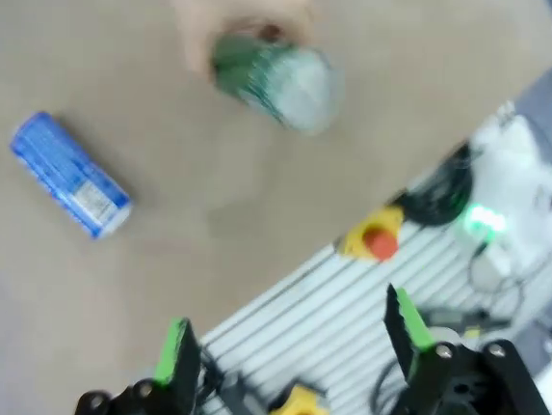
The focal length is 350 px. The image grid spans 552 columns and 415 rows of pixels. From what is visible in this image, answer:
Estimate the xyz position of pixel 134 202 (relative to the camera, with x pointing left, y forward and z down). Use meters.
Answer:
(0.139, 0.325, -0.006)

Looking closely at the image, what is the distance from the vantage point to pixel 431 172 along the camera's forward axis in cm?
50.0

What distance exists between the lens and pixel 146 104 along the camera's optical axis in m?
0.308

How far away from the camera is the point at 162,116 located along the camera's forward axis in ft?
1.026

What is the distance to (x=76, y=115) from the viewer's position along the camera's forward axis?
30.0 cm

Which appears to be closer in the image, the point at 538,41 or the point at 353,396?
the point at 538,41

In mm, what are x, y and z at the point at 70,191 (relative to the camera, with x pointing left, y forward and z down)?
(177, 266, -14)

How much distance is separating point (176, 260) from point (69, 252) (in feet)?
0.393

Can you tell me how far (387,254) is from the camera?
411 mm

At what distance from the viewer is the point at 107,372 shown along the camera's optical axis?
35.7 centimetres

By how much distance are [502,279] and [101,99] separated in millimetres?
678

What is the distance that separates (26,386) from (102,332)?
181 mm

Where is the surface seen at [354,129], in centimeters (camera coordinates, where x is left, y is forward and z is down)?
(-7.8, 33.8, -7.7)

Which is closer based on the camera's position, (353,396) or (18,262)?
(18,262)

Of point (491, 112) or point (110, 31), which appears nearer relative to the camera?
point (110, 31)

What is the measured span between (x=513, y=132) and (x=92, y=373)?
0.725 meters

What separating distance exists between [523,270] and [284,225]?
517mm

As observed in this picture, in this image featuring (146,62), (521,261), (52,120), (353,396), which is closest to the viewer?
(52,120)

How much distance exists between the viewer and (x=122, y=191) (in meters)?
0.321

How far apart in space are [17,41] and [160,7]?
16.6cm

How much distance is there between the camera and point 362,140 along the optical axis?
341 mm

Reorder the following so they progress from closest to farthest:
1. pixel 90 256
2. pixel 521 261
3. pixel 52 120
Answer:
pixel 52 120, pixel 90 256, pixel 521 261

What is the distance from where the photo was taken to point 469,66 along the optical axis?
13.37 inches
